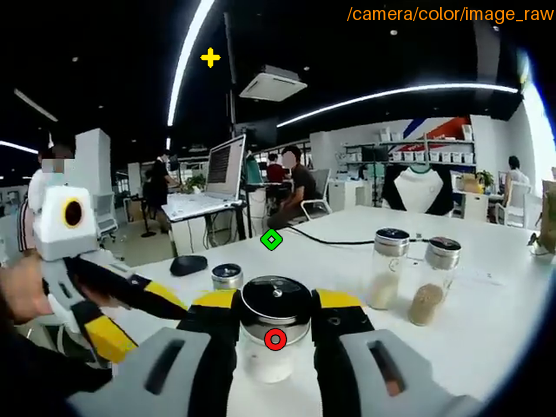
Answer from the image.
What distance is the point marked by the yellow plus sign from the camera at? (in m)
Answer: 1.97 meters
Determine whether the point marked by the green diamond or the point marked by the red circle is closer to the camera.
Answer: the point marked by the red circle
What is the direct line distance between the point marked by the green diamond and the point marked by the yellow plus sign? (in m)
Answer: 2.94 meters
